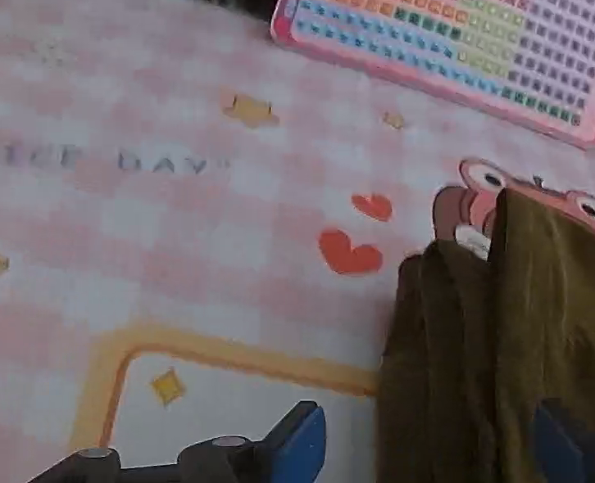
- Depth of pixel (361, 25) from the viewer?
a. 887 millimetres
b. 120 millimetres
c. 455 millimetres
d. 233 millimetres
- c
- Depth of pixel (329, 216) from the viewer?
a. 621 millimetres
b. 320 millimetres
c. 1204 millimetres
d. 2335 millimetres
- b
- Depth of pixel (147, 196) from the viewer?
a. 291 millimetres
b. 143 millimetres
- a
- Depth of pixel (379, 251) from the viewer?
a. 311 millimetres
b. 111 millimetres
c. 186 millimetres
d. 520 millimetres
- a
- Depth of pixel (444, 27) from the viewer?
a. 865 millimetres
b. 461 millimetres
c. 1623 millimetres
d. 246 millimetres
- b
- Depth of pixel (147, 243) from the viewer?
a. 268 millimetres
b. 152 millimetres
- a
